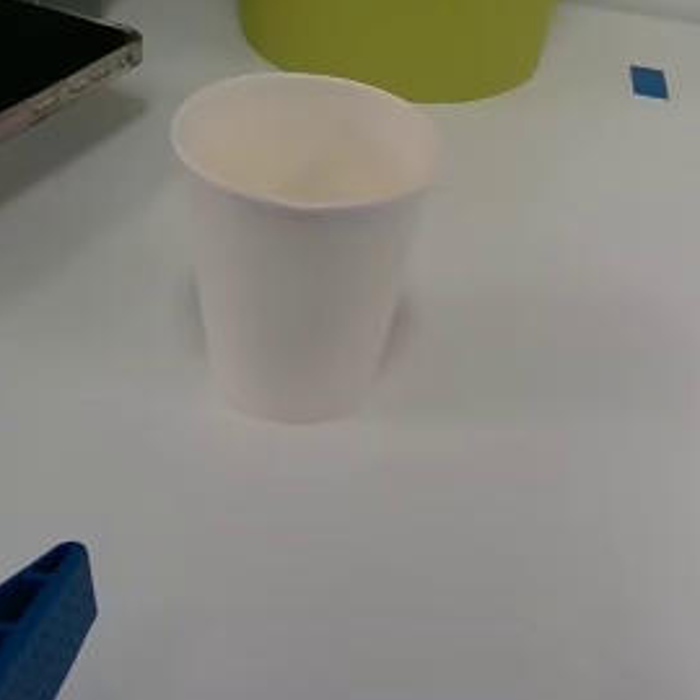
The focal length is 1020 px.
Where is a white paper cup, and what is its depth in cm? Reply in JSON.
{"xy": [304, 221], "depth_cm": 24.7}
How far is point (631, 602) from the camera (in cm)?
26.5
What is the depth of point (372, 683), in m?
0.235
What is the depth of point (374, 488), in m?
0.284
